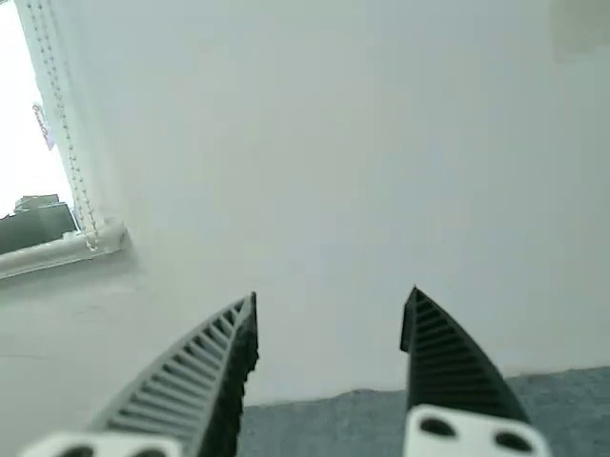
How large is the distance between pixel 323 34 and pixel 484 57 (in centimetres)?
16.7

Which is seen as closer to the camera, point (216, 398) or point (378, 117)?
point (216, 398)

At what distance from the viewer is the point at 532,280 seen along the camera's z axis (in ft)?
1.519

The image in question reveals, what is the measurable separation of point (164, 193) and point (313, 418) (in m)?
0.327

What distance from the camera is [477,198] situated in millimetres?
459

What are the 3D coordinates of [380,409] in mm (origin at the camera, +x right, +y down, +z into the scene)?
(91, 210, 500)

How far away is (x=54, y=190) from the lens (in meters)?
0.571

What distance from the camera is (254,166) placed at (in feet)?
1.639

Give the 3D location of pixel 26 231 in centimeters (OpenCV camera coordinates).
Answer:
(-37.0, 0.3, 57.7)

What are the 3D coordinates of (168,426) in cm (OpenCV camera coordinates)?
(-2.4, 3.5, 7.6)

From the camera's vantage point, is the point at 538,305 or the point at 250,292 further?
the point at 250,292

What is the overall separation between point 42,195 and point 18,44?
188 mm

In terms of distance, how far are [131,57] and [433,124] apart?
352mm

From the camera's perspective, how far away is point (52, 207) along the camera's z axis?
1.873 ft

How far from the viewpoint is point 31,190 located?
58.1 centimetres

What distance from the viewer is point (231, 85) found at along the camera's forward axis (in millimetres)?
487

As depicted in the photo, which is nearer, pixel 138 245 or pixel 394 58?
pixel 394 58

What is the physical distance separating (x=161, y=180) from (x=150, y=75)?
0.122 metres

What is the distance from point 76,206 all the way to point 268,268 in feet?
0.852

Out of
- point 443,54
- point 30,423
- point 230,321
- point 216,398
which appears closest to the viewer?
point 216,398

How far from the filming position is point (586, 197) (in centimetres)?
43.9

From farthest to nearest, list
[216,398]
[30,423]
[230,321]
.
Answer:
[30,423]
[230,321]
[216,398]

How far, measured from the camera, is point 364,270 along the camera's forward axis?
496 millimetres
